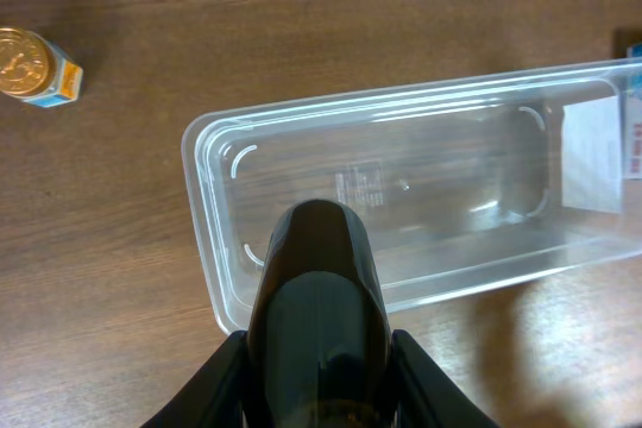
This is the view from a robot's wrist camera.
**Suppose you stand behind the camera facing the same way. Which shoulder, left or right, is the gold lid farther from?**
right

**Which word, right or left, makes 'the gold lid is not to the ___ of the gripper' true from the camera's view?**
right

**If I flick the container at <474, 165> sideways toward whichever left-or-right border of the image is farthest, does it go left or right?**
left

